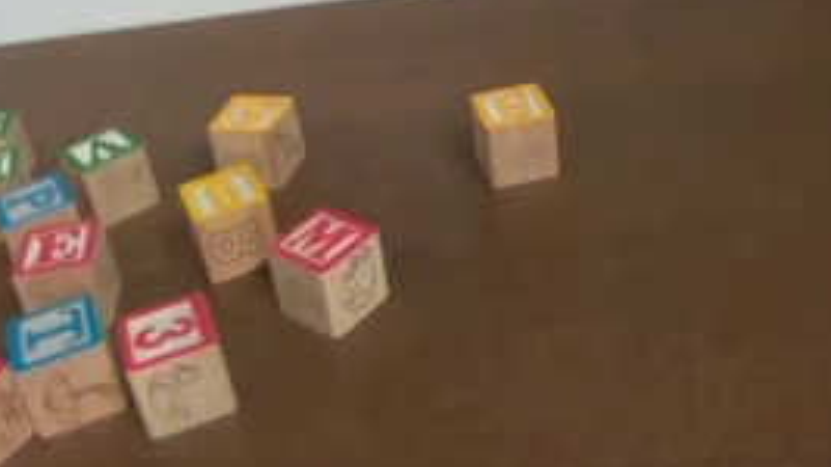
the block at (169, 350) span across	1 in
